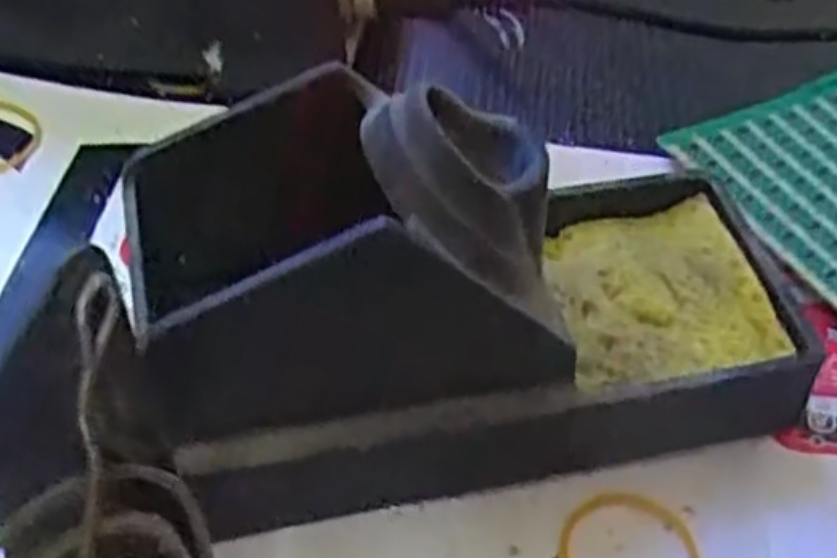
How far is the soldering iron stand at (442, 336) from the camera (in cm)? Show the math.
Edge pixels: (156, 429), (799, 301)
Physical size ≈ 14.2 cm
Size in the image = √((799 - 156)² + (429 - 301)²) = 656 px
Focal length ≈ 990 px
Depth = focal length · physical size / size in the image = 990 · 14.2 / 656 = 21.4 cm
